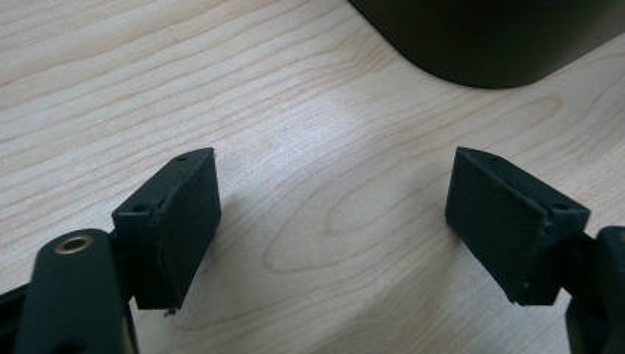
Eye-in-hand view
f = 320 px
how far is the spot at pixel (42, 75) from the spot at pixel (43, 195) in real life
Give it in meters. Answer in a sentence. The direct distance between the spot at pixel (43, 195) and the spot at pixel (42, 75) works out to 0.054 meters.
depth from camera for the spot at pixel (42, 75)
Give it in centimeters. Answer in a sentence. The spot at pixel (42, 75) appears at a camera distance of 12.5 centimeters.
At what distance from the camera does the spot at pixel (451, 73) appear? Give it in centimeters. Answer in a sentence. From the viewpoint of this photo, the spot at pixel (451, 73) is 12.0 centimeters away.
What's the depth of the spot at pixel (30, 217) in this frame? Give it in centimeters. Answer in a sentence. The spot at pixel (30, 217) has a depth from the camera of 10.1 centimeters.
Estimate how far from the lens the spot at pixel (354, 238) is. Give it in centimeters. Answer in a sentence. Along the camera's viewing axis, the spot at pixel (354, 238) is 9.9 centimeters out.
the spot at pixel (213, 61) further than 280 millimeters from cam No.
